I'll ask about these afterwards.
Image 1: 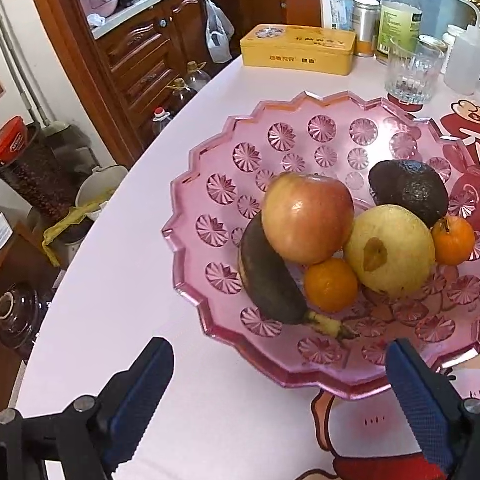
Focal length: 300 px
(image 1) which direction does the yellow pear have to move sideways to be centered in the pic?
left
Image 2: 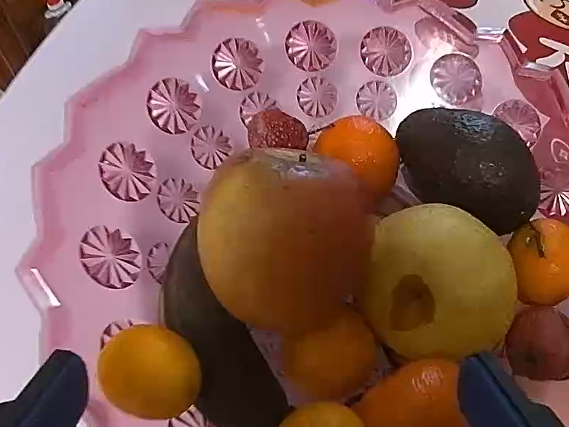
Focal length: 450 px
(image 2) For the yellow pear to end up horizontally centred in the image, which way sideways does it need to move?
left
